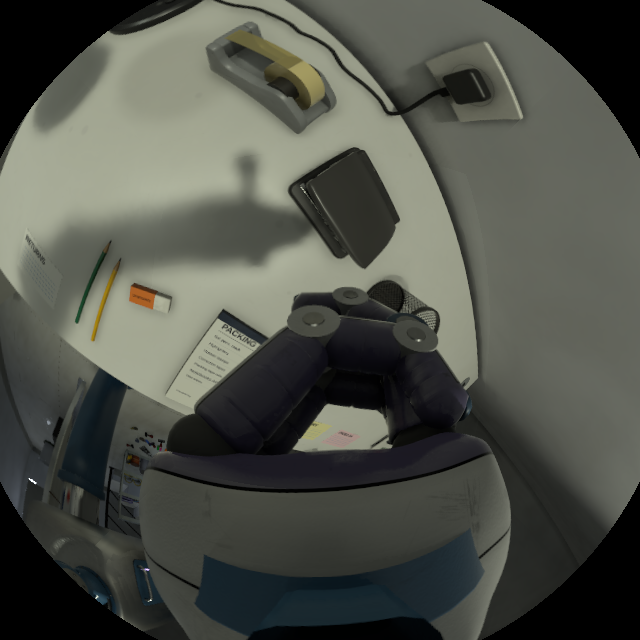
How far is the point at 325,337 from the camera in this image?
64 millimetres

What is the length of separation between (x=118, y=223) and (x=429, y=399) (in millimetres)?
323

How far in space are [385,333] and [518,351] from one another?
569mm

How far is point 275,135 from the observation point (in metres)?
0.176

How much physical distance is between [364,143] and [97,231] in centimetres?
35.8

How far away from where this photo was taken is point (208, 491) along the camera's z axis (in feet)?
0.077

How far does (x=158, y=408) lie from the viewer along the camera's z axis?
119.4cm

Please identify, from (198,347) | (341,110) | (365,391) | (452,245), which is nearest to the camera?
(365,391)

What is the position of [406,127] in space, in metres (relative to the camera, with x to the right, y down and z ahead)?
(0.122, -0.272, 0.202)

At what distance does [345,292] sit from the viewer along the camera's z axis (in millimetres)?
107

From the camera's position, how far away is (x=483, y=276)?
35.1 cm

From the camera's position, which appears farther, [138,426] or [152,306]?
[138,426]

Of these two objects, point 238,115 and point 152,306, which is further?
point 152,306

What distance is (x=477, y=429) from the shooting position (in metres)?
1.417

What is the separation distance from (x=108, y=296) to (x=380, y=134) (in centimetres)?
42.7

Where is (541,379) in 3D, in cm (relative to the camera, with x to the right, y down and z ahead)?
(54.4, 14.6, 31.5)

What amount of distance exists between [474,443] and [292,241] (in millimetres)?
261

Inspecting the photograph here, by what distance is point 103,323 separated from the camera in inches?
8.12

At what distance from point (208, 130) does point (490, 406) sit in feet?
4.838

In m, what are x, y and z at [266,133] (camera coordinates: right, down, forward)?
(-0.060, -0.208, 0.172)

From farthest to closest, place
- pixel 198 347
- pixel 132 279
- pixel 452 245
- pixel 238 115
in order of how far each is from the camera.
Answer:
pixel 452 245, pixel 198 347, pixel 132 279, pixel 238 115

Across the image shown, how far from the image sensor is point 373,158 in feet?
0.724

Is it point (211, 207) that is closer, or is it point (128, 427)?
point (211, 207)
